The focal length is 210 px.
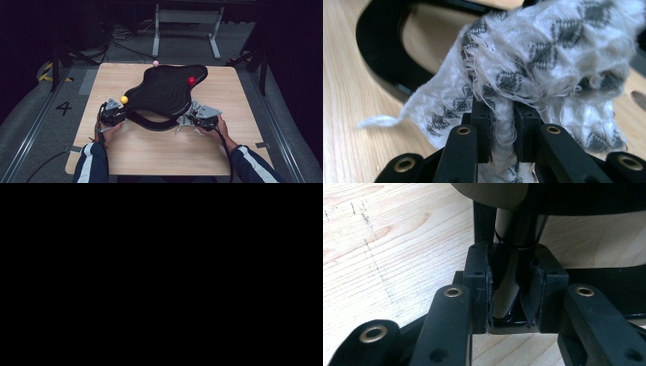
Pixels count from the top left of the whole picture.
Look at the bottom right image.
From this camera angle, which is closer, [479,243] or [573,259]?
[479,243]

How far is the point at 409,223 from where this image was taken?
0.179 metres

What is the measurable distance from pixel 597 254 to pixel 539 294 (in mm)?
113

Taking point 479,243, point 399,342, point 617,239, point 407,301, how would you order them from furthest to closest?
1. point 617,239
2. point 407,301
3. point 479,243
4. point 399,342

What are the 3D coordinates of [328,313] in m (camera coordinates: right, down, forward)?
(-0.097, 0.024, 0.135)

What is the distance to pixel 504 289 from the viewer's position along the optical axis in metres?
0.101

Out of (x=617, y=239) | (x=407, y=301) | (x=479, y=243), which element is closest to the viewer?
(x=479, y=243)

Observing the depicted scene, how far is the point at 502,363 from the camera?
123 mm

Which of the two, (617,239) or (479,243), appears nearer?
(479,243)

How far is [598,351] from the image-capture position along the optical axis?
5.3 centimetres

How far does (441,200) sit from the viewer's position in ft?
0.641

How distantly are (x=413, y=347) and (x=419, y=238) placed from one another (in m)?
0.119

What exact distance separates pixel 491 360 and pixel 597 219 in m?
0.159

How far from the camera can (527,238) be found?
0.271 feet

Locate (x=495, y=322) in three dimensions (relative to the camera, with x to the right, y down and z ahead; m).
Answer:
(0.006, 0.026, 0.116)

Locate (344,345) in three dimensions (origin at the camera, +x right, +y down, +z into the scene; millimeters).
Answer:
(-37, 19, 58)

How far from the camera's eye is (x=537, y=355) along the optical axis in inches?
4.94

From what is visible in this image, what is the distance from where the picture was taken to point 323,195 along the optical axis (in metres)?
0.192

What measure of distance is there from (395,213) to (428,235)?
0.130 feet

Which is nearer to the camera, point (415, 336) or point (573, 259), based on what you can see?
point (415, 336)

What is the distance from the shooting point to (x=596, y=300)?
0.071 m

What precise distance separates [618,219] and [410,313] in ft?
0.655

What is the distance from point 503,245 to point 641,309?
0.100 meters
